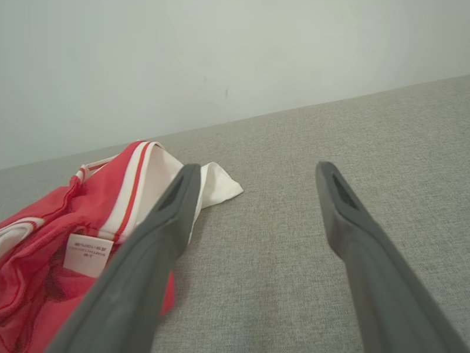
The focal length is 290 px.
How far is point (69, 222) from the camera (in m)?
0.214
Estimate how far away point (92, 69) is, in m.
0.559
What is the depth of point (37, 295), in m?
0.198
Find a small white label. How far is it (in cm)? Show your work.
Position in the image: (89, 249)
Edges: (82, 273), (91, 236)
Apparent span = sqrt((91 - 82)**2 + (273 - 236)**2) = 38 px
Actual span ~ 2.7 cm
Distance = focal length * actual span / apparent span = 290 * 2.7 / 38 = 20.6 cm
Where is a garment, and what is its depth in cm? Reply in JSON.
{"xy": [0, 302], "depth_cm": 18.0}
